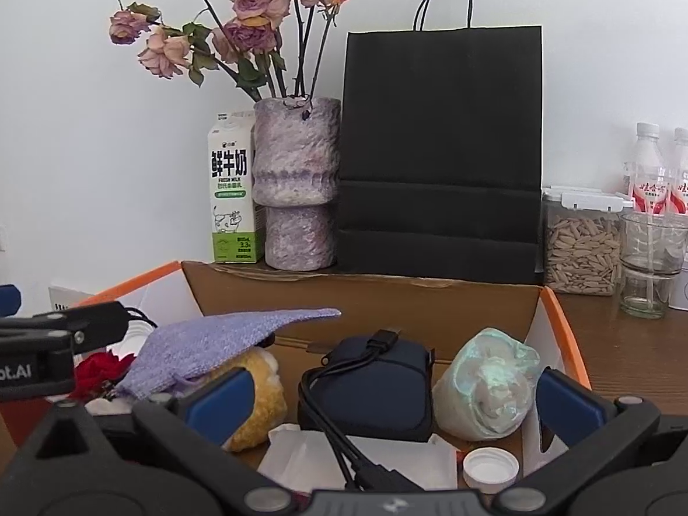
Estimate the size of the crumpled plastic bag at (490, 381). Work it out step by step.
Physical size: about 6.6 cm
Endpoints: (460, 439), (514, 338)
Apparent size = sqrt((514 - 460)^2 + (439 - 338)^2) = 115 px
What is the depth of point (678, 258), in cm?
41.9
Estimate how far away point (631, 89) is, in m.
0.515
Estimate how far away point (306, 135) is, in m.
0.541
